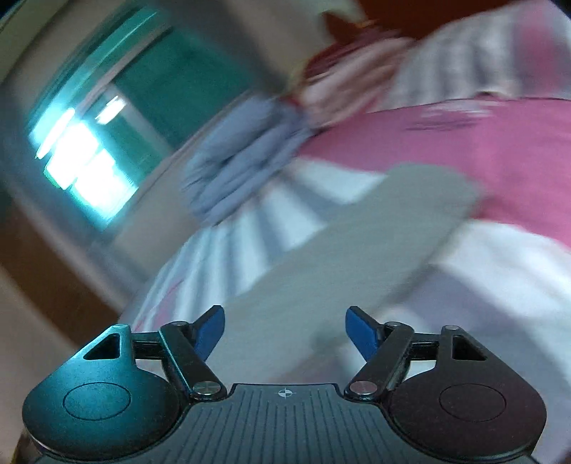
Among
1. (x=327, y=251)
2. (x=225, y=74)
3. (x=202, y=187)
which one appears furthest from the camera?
(x=225, y=74)

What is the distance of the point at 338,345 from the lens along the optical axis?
0.608 ft

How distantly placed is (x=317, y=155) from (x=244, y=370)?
1.763ft

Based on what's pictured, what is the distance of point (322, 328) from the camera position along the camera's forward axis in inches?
8.28

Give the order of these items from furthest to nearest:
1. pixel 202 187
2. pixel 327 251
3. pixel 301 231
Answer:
1. pixel 202 187
2. pixel 301 231
3. pixel 327 251

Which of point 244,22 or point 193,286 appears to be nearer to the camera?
point 193,286

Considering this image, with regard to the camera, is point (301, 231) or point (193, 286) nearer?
point (301, 231)

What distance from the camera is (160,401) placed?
0.156 ft

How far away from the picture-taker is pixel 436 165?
0.853 ft

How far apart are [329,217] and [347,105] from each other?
0.637 m

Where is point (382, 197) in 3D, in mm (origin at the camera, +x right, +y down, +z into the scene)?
(104, -55, 287)

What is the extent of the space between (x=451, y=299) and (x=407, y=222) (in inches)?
3.85

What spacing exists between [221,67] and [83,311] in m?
2.233

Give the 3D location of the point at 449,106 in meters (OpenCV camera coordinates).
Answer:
(0.262, -0.230, 0.339)

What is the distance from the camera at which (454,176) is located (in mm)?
217

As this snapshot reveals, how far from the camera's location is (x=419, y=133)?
0.344 meters

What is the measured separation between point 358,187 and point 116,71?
207.1 cm

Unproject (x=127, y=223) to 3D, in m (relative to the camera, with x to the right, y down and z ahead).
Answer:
(-1.179, -0.165, 1.682)

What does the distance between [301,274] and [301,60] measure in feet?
5.947

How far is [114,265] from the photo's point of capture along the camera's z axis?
1.613m

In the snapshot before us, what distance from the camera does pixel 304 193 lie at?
49.3cm

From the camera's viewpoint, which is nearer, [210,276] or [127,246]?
[210,276]

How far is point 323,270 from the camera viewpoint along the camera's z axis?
269mm
